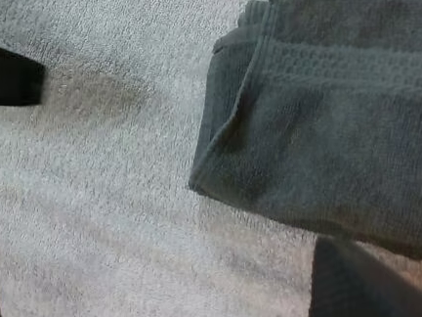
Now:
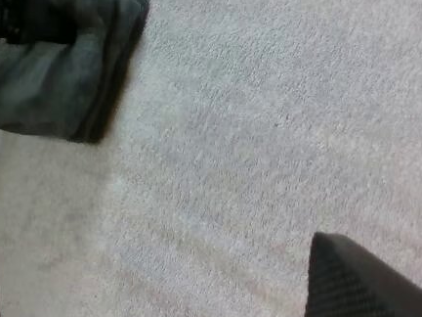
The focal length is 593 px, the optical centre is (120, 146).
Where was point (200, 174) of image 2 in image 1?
[37, 130]
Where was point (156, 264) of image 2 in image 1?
[1, 227]
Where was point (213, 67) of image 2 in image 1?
[40, 19]
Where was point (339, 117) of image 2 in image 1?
[162, 59]
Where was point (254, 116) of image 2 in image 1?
[84, 66]
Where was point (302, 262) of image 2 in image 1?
[139, 203]
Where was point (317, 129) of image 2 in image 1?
[144, 73]
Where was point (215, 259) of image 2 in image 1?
[58, 213]
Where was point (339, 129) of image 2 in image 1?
[163, 71]
